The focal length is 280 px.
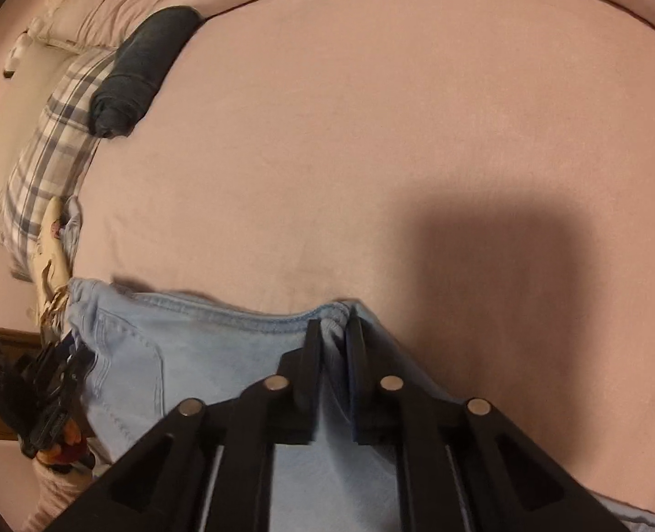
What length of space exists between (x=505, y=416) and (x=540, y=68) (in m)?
0.162

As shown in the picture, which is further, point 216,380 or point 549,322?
point 216,380

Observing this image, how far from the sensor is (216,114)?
0.196 meters

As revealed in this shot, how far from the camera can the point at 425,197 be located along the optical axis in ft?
0.366

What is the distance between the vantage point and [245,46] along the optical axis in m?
0.207

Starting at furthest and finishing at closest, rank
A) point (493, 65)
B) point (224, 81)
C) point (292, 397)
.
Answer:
point (224, 81)
point (493, 65)
point (292, 397)

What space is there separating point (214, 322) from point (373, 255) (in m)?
0.087

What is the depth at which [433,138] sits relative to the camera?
113 mm

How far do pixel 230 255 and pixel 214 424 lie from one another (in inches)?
4.20

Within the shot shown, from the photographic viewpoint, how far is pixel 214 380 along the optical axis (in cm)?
13.3

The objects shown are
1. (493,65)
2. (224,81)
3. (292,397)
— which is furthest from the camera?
(224,81)

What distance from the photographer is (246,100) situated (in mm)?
181

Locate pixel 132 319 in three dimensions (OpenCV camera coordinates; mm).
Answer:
(-133, 37, 159)

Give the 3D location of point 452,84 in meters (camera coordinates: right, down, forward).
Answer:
(0.063, -0.092, 0.112)

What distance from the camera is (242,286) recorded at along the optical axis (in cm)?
14.8

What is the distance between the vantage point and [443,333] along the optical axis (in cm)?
10.0

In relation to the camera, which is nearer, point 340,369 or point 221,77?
point 340,369

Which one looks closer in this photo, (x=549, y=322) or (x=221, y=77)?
(x=549, y=322)

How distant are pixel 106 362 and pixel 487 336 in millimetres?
259

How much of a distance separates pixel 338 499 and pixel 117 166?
438 mm

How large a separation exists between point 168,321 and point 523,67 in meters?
0.246

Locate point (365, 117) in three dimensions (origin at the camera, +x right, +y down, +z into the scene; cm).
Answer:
(1.9, -7.6, 13.2)

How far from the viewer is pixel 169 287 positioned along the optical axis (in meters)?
0.180
